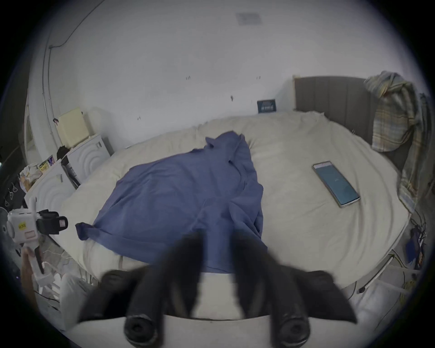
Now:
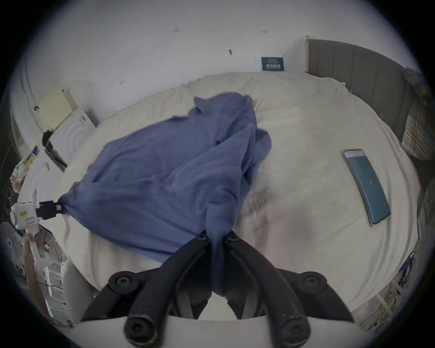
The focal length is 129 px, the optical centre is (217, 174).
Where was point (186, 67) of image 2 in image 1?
[196, 111]
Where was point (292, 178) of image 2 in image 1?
[274, 185]
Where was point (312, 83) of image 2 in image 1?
[297, 120]
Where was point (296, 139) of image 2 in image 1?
[278, 163]
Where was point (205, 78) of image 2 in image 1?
[212, 122]
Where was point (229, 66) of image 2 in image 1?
[231, 110]
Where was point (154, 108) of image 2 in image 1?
[172, 144]
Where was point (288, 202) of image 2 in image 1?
[272, 197]
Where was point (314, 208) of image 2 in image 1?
[290, 199]
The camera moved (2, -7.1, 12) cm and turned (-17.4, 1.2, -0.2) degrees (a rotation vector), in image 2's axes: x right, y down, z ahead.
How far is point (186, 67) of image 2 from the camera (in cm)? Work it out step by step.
In image 1: (196, 111)
Lens distortion: too large to triangulate
Depth ≈ 74.2 cm
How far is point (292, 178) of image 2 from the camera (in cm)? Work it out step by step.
In image 1: (274, 185)
Lens distortion: too large to triangulate
Depth ≈ 18.2 cm
